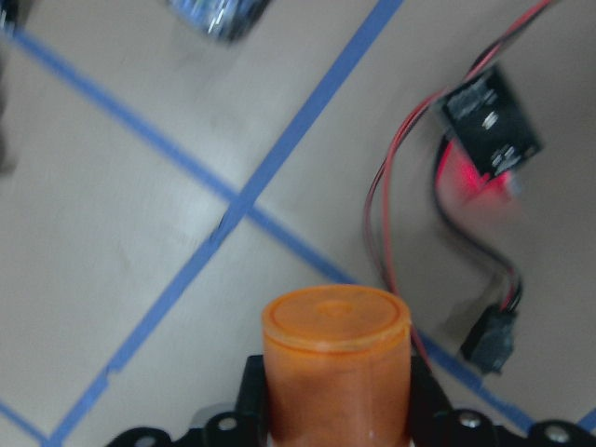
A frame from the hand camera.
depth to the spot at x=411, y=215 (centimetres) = 24
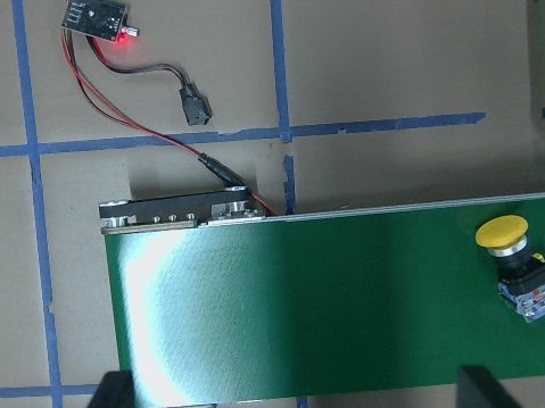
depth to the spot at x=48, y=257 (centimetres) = 50
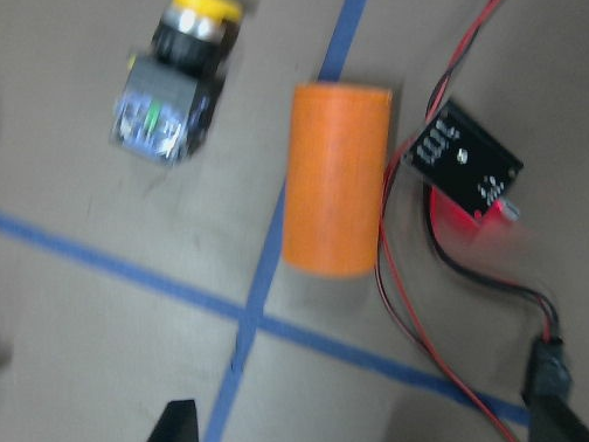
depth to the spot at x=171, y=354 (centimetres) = 31
